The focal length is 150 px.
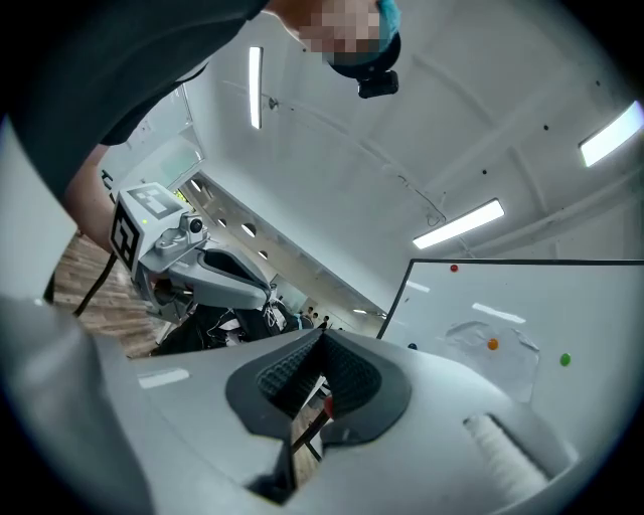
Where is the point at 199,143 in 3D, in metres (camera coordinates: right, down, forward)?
(-2.655, -2.364, 2.253)

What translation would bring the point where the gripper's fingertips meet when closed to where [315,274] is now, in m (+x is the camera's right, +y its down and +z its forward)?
(-0.310, 0.649, 5.192)

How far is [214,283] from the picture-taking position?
0.13m

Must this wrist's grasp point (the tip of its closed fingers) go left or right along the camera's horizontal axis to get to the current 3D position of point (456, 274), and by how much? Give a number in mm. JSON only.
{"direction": "right", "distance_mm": 519}

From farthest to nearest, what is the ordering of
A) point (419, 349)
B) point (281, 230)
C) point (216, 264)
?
point (281, 230) > point (419, 349) > point (216, 264)

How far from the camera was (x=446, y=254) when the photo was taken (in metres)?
2.57

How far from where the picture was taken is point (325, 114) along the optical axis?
195.3 cm

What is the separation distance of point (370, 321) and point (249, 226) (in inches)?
202.43

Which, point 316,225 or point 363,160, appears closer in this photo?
point 363,160

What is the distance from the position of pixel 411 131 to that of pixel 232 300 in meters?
2.52

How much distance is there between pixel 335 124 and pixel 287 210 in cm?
216.3

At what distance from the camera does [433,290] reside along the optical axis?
51.3 centimetres

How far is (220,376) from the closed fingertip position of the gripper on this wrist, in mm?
74

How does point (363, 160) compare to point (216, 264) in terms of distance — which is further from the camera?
point (363, 160)

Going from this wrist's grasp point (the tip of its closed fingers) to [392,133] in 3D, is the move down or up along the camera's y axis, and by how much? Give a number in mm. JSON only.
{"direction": "up", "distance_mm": 1757}

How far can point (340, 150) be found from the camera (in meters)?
2.29

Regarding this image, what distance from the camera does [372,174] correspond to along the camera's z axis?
2348mm

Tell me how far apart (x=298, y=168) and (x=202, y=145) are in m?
2.26

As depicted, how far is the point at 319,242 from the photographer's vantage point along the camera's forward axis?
11.576 ft

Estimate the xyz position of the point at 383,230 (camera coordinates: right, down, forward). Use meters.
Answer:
(1.309, -0.515, 3.206)

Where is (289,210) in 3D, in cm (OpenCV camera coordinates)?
(-85.9, -106.3, 358.4)

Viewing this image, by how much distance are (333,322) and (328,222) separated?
3.32m

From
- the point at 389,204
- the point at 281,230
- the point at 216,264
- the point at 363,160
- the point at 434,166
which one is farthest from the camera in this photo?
the point at 281,230

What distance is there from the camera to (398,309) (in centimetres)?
56.3

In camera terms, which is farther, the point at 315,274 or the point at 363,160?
the point at 315,274

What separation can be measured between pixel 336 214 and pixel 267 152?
2.23 m

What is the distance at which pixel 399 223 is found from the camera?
9.172ft
